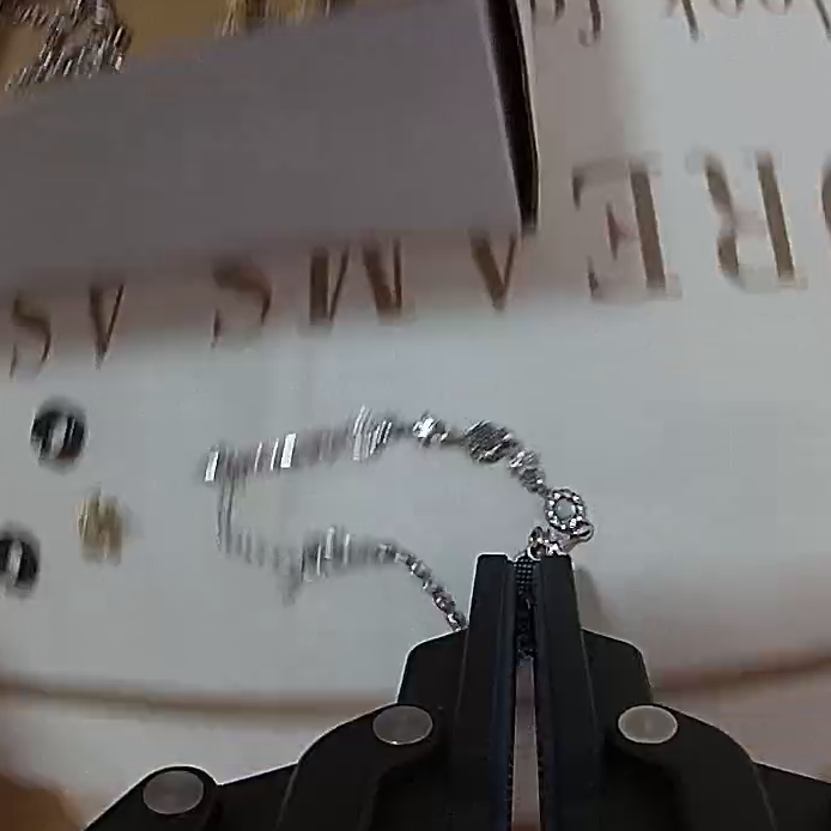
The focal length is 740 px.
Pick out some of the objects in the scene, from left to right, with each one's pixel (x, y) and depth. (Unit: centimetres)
- black ring earring: [58, 428]; 14.6 cm
- gold earring: [101, 519]; 14.0 cm
- silver chain necklace: [333, 550]; 13.6 cm

